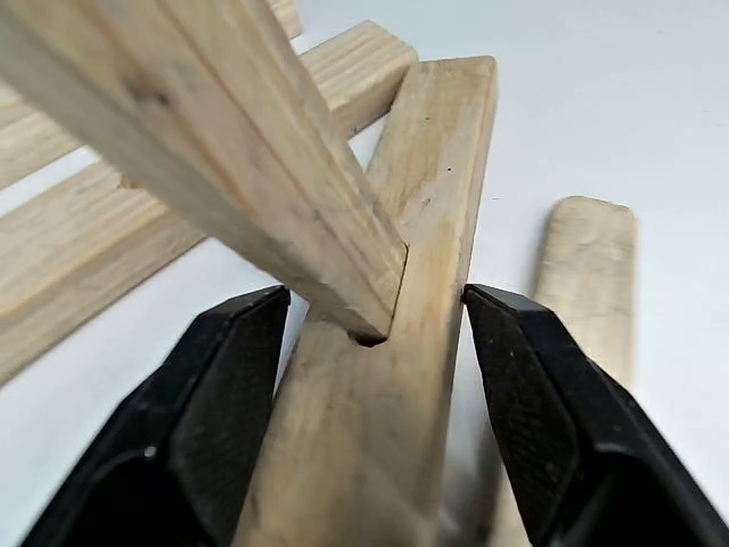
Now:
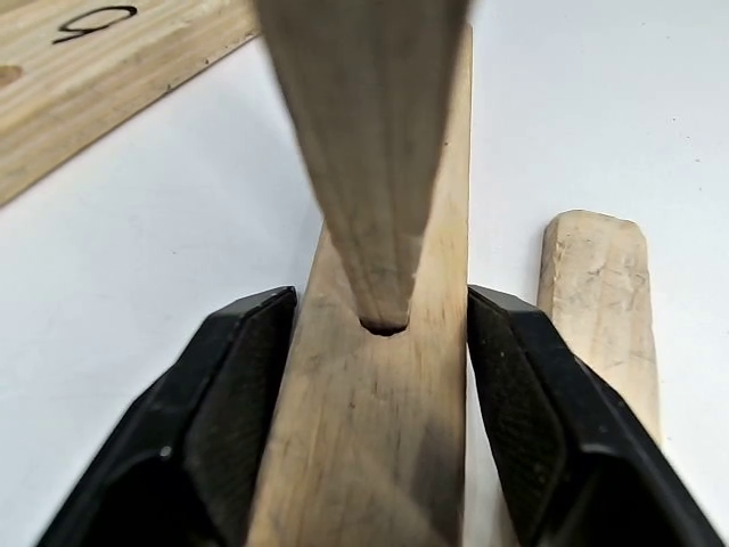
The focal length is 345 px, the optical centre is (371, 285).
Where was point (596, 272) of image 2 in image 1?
moved
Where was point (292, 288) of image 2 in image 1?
on the gripper
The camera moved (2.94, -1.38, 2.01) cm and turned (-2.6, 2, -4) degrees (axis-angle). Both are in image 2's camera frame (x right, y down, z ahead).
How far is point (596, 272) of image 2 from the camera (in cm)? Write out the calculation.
Match in image 1: it moved, so can't triangulate
Depth ~ 10.5 cm
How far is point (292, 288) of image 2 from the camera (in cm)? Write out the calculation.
Match in image 1: it moves with the camera, so can't triangulate
Depth ~ 10.0 cm
